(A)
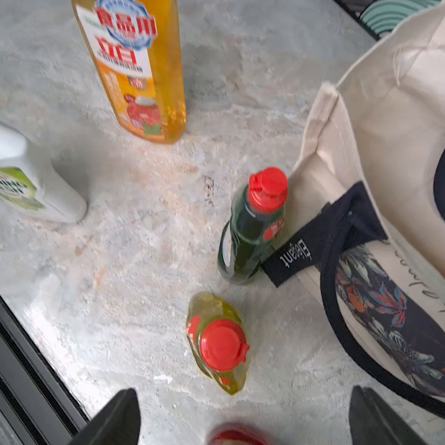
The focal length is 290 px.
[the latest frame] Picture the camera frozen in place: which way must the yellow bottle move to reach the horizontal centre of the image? Right
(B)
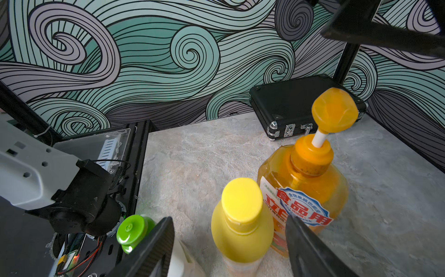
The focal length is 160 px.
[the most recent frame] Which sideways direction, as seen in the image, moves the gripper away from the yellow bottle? Left
